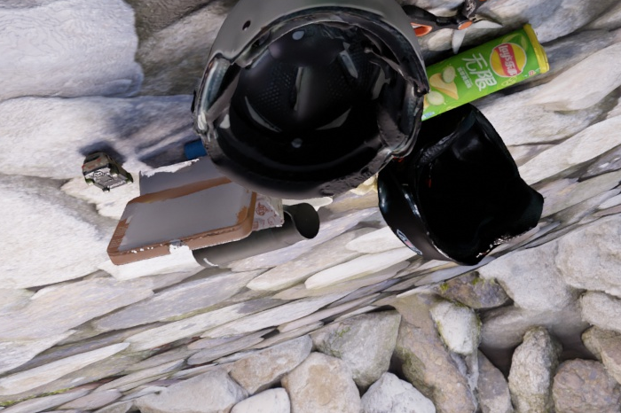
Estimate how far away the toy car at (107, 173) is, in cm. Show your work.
Opposite edges: (82, 174), (131, 174)
True size across the line of sight ≈ 6.3 cm
Size in the image = 131 − 82 = 49 px
Focal length ≈ 810 px
Depth = focal length × true size ÷ size in the image = 810 × 6.3 ÷ 49 = 104.1 cm
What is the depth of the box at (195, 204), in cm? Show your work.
Opposite edges: (107, 247), (282, 206)
True size across the line of sight ≈ 23.7 cm
Size in the image = √((282 − 107)² + (247 − 206)²) = 180 px
Depth = focal length × true size ÷ size in the image = 810 × 23.7 ÷ 180 = 106.7 cm
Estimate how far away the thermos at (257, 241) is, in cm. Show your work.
Opposite edges: (193, 257), (319, 215)
True size across the line of sight ≈ 21.5 cm
Size in the image = √((319 − 193)² + (257 − 215)²) = 133 px
Depth = focal length × true size ÷ size in the image = 810 × 21.5 ÷ 133 = 130.9 cm
